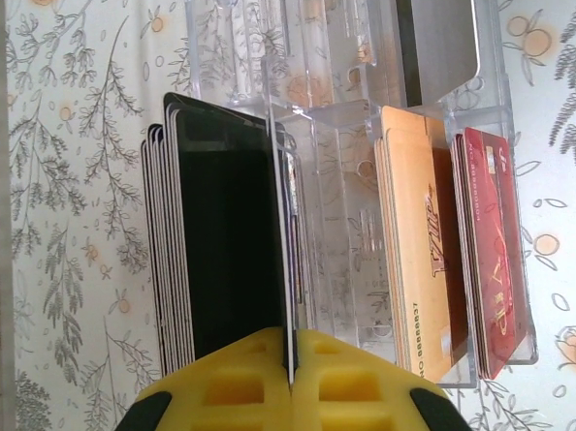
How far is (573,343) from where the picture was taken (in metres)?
0.17

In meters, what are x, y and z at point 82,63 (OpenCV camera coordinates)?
(-0.137, -0.102, 0.247)

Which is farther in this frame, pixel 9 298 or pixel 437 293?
pixel 9 298

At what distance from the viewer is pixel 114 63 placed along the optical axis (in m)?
0.24

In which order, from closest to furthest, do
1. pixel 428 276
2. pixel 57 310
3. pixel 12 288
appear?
pixel 428 276 < pixel 57 310 < pixel 12 288

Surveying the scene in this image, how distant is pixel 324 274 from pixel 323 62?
4.38 inches

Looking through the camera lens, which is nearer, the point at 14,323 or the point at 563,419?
the point at 563,419

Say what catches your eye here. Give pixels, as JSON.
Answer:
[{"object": "clear tray", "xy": [358, 36]}, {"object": "thin dark card", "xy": [232, 239]}]

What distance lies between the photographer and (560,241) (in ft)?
0.54

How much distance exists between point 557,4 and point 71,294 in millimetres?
318

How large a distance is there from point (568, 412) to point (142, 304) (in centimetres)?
22.9

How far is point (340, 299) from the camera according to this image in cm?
19.7

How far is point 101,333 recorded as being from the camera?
249 millimetres

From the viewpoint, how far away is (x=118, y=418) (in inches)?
9.70

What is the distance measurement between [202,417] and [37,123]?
278mm

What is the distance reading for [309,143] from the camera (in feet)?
0.65

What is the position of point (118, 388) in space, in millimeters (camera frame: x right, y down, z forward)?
(-111, 114, 246)

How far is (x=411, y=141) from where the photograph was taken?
0.13 metres
